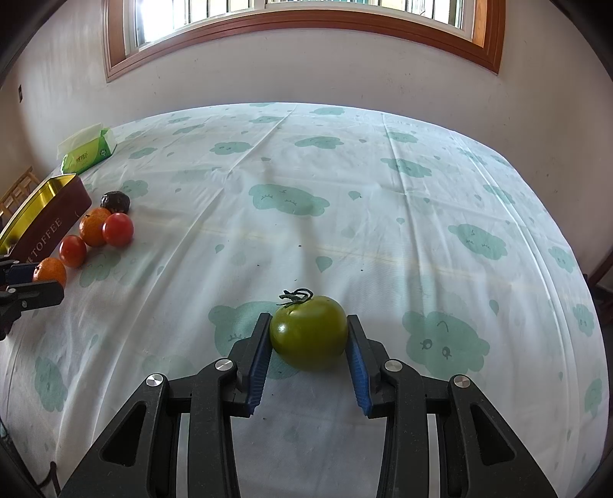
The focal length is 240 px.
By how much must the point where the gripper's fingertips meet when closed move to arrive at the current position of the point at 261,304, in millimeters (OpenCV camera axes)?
(-29, -10, 8)

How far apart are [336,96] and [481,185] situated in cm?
53.7

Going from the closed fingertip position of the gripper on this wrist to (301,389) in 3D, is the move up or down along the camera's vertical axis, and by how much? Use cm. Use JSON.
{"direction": "down", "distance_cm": 2.9}

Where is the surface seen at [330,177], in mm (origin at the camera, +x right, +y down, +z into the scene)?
(24, -84, 230)

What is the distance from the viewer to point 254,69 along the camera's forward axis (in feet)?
1.815

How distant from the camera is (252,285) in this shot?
0.478ft

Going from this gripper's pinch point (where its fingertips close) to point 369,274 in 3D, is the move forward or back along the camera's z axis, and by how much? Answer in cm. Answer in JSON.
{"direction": "forward", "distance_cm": 2.4}

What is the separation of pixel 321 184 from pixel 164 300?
172 mm

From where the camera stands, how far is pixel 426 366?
11.2 centimetres

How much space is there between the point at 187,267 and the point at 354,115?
0.417 meters

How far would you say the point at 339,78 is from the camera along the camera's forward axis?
1.781 feet

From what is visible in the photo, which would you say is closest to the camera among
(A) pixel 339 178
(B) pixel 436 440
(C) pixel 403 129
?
(B) pixel 436 440

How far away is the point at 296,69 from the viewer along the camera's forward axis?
54.0 cm

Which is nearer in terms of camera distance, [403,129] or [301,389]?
[301,389]

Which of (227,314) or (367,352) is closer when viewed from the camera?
(367,352)

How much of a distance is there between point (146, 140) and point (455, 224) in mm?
542

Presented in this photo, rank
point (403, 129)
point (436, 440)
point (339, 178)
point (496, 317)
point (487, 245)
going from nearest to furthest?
point (436, 440), point (496, 317), point (487, 245), point (339, 178), point (403, 129)

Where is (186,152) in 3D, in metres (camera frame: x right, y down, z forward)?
(-0.177, -0.156, 0.285)

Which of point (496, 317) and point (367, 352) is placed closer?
point (367, 352)

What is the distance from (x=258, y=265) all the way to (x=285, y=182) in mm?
103

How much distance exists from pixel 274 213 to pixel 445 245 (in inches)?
5.72

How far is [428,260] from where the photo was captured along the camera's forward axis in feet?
0.533

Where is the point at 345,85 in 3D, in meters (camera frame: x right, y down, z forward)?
(0.111, -0.520, 0.556)

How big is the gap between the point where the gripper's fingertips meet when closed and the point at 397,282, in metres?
0.066

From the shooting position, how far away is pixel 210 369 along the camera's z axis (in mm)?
72

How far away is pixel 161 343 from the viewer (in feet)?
0.380

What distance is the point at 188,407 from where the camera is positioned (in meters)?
0.062
